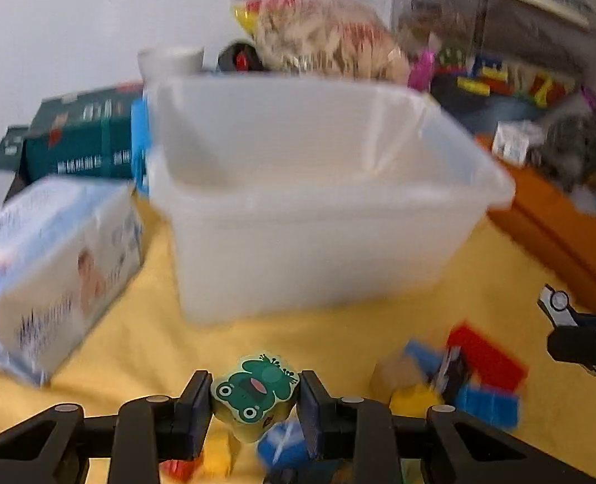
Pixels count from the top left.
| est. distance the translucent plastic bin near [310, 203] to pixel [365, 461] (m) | 0.175 |
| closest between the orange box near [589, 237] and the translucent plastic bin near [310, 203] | translucent plastic bin |
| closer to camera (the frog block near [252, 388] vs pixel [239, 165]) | frog block near [252, 388] |
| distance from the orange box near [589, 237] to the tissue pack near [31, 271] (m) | 0.531 |
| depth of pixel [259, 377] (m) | 0.139 |
